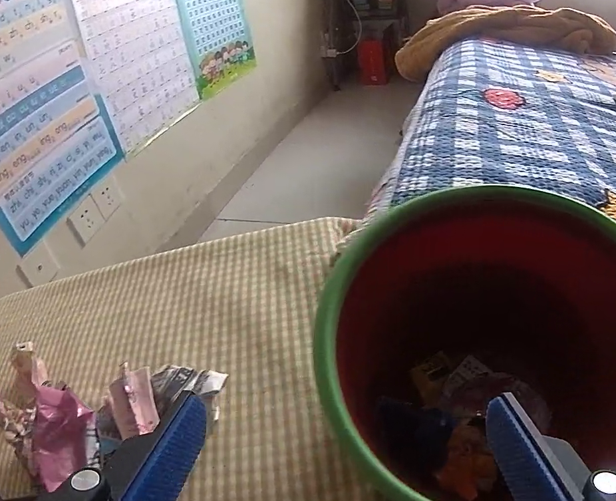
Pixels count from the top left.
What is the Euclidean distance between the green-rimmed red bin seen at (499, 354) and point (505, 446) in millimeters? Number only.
324
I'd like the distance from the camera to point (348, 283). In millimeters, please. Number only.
268
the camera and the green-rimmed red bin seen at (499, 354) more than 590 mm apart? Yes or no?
No.
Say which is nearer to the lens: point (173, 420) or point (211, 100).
point (173, 420)
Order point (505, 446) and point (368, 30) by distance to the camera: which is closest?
point (505, 446)
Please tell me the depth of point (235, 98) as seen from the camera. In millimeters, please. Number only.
1466
